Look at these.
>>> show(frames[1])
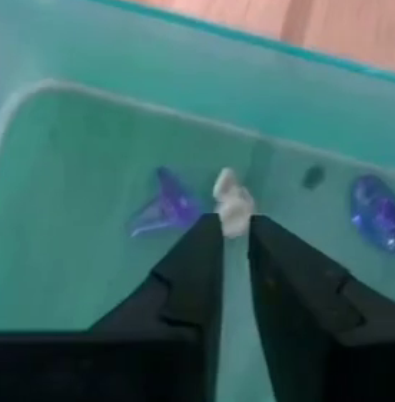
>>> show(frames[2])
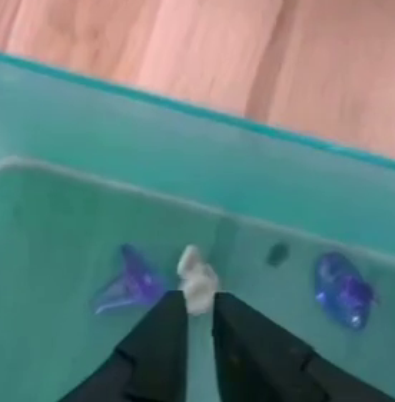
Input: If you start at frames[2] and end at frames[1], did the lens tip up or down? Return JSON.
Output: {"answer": "down"}
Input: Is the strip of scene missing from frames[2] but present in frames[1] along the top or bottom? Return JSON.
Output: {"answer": "bottom"}
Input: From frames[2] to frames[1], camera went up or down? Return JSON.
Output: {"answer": "down"}
